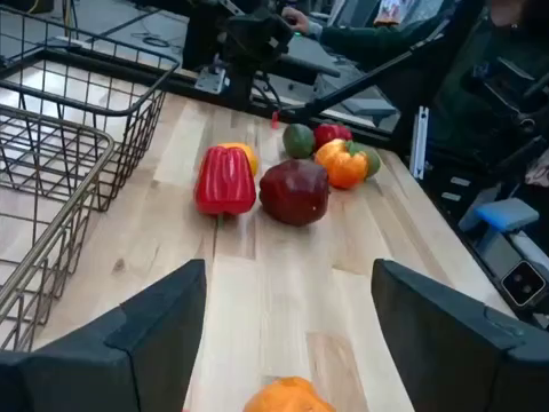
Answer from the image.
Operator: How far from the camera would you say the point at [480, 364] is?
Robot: 64 millimetres
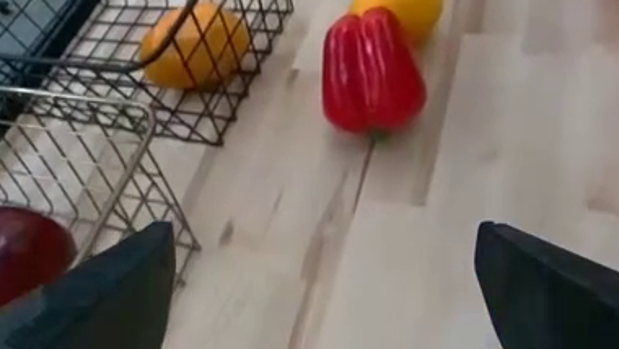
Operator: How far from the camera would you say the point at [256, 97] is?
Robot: 432 millimetres
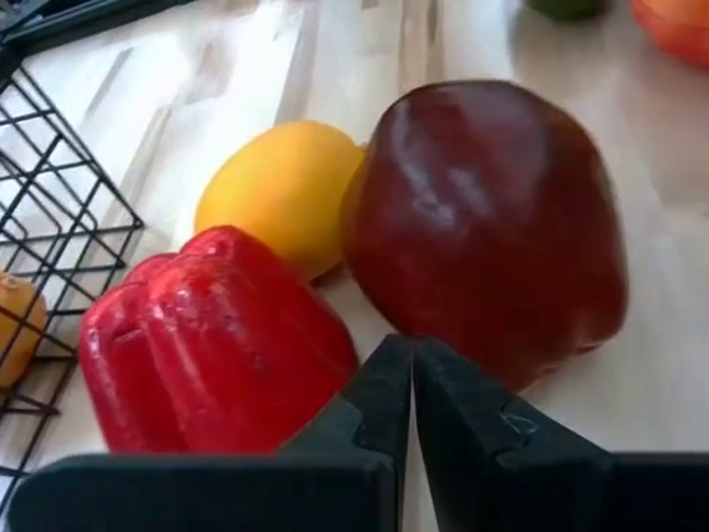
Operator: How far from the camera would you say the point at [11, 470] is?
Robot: 197 millimetres
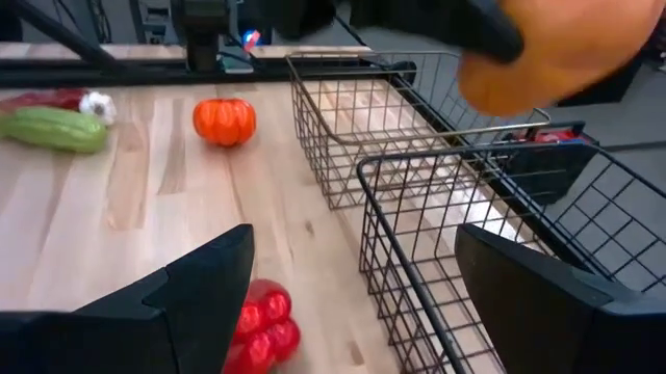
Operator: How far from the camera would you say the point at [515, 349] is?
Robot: 80 millimetres
